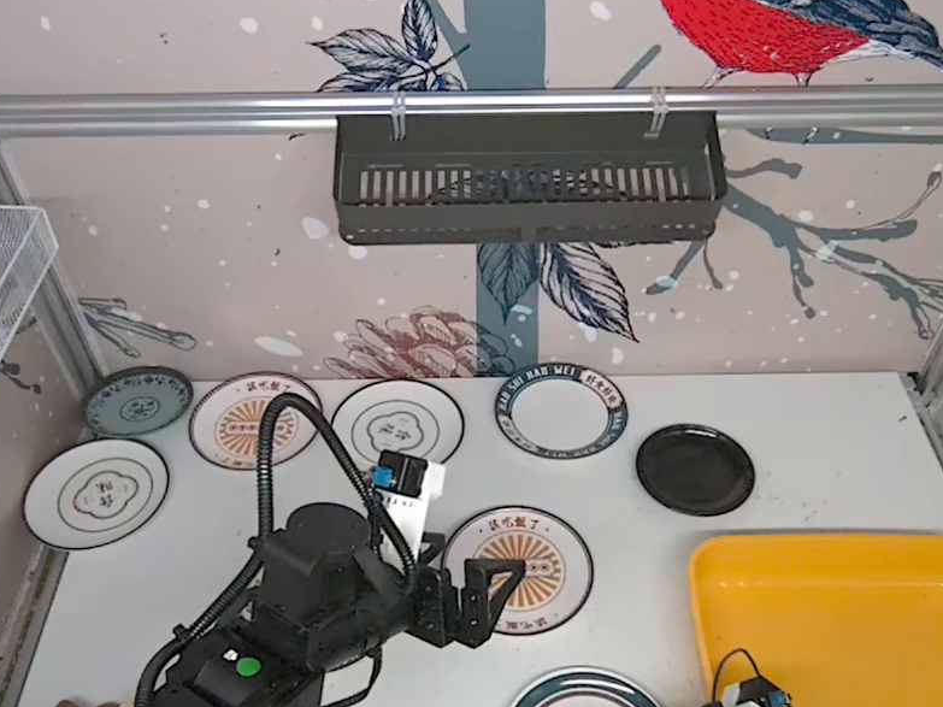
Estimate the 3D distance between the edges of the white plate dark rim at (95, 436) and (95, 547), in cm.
16.3
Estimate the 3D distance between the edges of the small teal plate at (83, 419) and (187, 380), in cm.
14.6
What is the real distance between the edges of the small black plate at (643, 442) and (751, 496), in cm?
14.9
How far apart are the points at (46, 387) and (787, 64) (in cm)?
97.6
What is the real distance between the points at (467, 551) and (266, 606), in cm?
48.1
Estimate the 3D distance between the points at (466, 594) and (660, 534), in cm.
46.4
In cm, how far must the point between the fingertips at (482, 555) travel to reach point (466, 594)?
9.9
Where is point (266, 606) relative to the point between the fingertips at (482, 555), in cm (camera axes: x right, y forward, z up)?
-14.7, -17.4, -1.5
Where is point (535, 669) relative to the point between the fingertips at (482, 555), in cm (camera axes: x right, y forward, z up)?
6.0, 18.6, -14.2
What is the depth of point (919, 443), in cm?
116.8
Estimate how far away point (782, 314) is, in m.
1.194
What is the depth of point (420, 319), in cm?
119.5
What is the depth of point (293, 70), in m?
0.928
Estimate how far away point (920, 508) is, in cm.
109.7
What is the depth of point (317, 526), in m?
0.592
